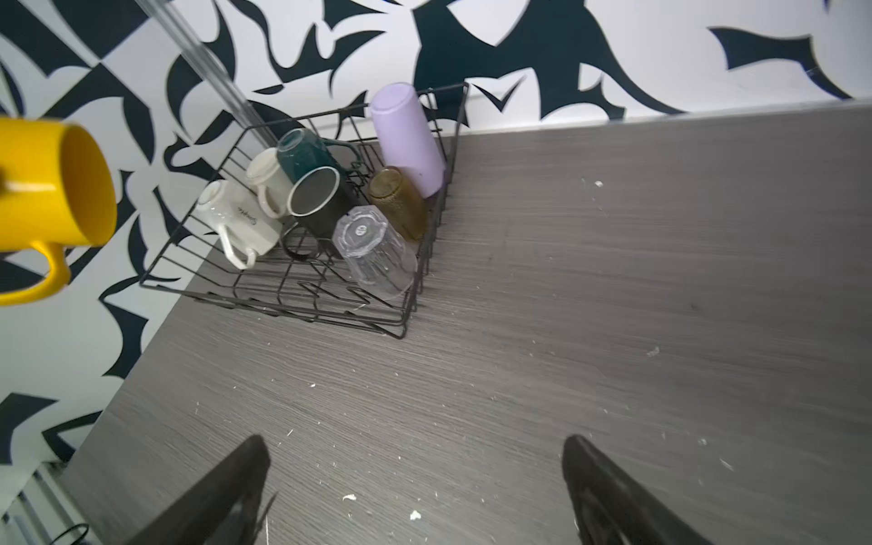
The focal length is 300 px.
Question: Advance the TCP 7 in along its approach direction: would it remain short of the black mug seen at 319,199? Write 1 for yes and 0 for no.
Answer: 1

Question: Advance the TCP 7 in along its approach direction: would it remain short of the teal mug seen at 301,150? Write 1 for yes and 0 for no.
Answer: 1

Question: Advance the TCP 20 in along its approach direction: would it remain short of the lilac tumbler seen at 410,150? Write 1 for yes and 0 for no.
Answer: 0

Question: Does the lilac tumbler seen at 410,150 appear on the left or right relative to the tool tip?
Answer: left

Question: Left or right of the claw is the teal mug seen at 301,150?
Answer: left

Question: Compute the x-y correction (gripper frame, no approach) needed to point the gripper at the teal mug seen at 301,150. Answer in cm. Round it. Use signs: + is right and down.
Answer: (-18, -4)

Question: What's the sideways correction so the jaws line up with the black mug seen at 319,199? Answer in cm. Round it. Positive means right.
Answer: -13

